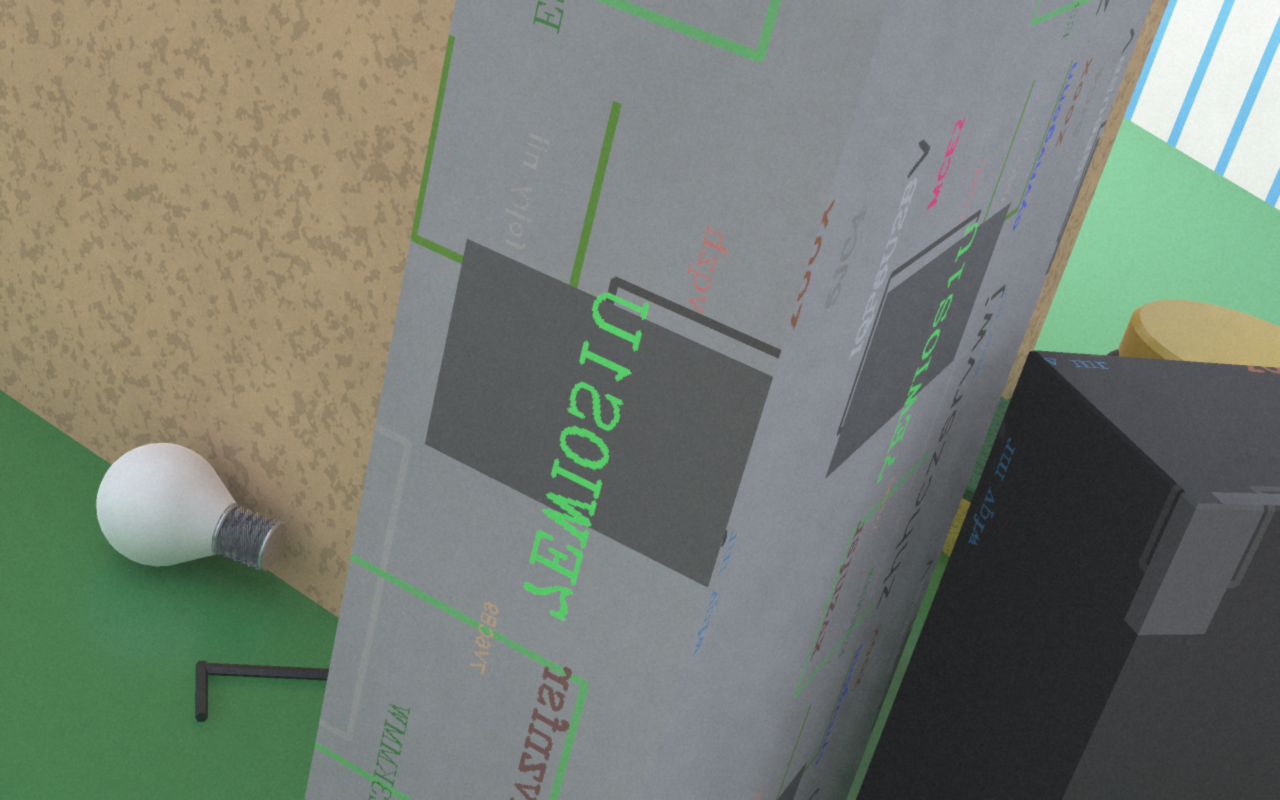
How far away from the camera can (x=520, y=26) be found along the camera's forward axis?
0.741 ft

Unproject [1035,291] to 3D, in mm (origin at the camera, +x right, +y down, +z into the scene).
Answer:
(95, -26, 394)

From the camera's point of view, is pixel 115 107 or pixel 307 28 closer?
pixel 307 28

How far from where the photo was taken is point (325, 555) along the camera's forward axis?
1.689 feet

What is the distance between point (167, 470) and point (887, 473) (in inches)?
10.32

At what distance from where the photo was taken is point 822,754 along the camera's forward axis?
1.315 ft

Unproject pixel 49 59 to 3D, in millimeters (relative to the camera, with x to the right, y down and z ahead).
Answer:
(-189, -109, 527)

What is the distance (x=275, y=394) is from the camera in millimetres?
508

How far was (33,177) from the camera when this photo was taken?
0.55 meters

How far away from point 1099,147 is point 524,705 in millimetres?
541

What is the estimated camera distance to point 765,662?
0.30 metres

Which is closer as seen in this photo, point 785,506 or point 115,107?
point 785,506

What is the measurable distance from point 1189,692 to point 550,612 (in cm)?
16.5

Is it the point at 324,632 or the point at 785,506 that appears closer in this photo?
the point at 785,506

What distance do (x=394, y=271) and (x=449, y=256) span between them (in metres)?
0.23

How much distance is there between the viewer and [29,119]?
540 millimetres

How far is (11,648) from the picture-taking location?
470mm
